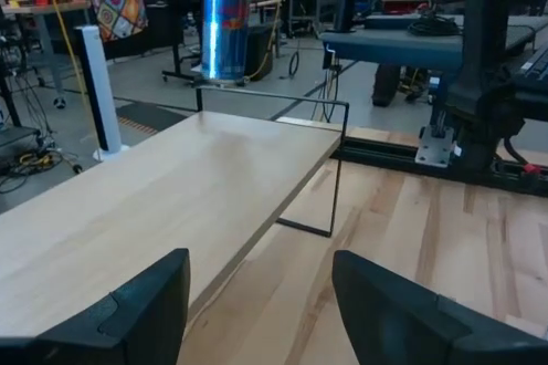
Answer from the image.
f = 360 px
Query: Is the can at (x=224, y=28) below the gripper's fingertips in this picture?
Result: no
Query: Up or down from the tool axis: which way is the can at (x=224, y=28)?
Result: up
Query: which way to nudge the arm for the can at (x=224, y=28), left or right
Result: left
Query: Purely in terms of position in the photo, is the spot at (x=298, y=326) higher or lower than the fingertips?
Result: lower
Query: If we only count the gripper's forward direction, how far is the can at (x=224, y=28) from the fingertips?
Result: 31.4 centimeters
